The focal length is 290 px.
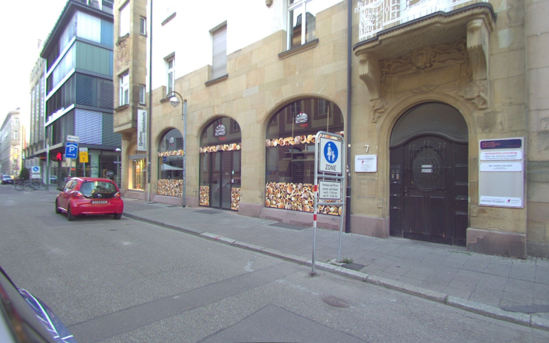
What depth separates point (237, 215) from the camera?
10.0 meters

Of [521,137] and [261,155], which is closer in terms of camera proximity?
[521,137]

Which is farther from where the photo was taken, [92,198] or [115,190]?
[115,190]

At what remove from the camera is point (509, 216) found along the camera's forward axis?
5000 millimetres

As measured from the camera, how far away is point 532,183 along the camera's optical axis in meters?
4.88

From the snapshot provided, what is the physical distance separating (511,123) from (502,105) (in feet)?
1.15

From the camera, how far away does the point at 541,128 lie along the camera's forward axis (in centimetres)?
503

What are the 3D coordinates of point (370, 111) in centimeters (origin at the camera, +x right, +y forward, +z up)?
(238, 681, 138)

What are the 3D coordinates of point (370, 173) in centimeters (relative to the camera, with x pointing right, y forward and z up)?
(239, 679, -8)

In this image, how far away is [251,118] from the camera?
9751 mm

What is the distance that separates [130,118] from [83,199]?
7309mm

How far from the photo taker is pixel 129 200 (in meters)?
16.7

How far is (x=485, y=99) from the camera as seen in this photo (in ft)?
17.2

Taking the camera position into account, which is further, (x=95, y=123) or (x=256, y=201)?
(x=95, y=123)

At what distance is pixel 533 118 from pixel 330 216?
4.52 m

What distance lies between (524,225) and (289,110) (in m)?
7.11

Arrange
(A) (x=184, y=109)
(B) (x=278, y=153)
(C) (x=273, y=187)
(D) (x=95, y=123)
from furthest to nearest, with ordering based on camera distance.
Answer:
(D) (x=95, y=123), (A) (x=184, y=109), (B) (x=278, y=153), (C) (x=273, y=187)

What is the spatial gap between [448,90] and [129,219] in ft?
34.6

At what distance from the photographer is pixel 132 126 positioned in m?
15.5

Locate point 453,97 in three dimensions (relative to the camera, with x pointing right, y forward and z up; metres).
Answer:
(3.66, 5.69, 1.41)

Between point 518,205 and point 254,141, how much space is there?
6895mm

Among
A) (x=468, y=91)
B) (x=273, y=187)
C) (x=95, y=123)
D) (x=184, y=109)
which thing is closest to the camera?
(x=468, y=91)

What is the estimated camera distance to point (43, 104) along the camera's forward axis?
41.9m
